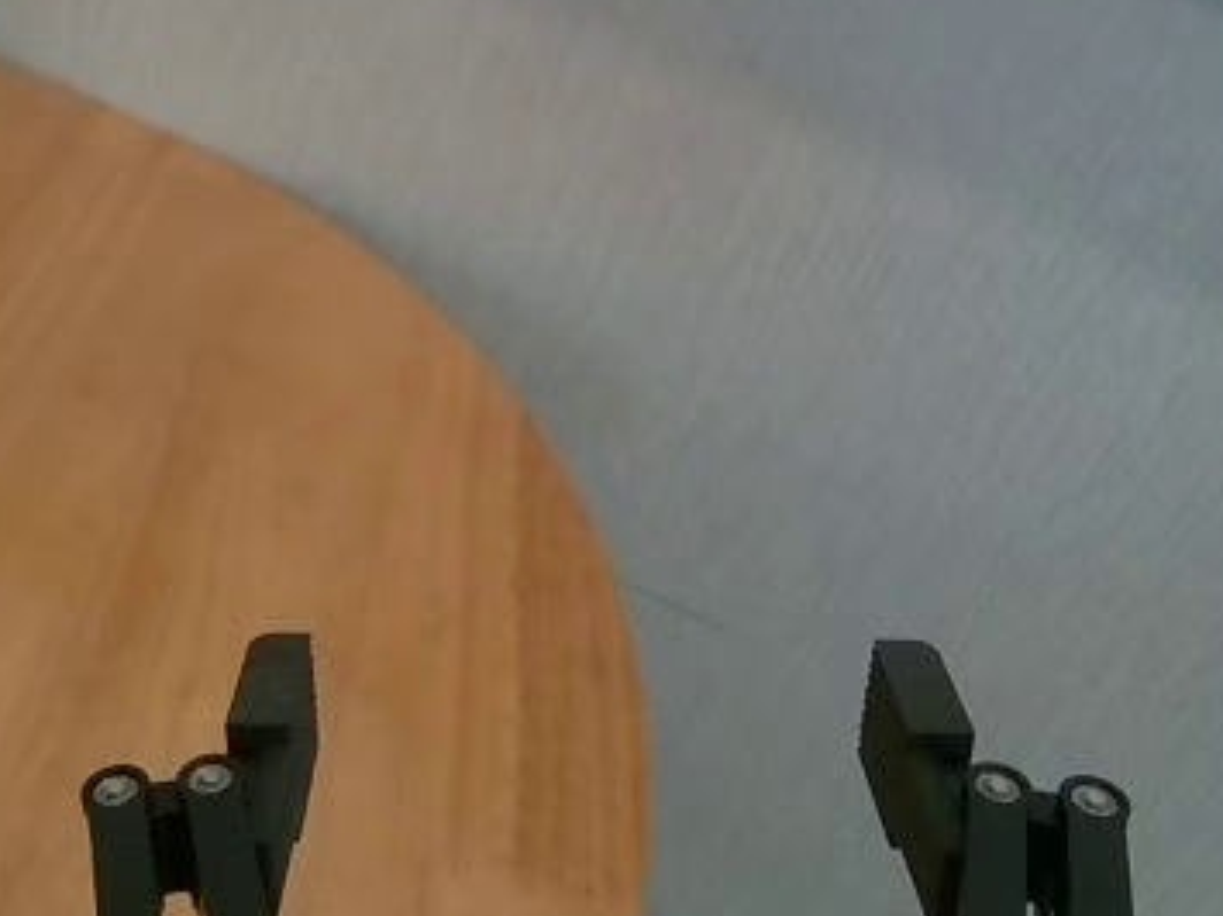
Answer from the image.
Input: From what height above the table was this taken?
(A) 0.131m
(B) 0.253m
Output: (B)
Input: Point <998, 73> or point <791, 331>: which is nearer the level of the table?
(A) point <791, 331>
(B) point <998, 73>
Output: (A)
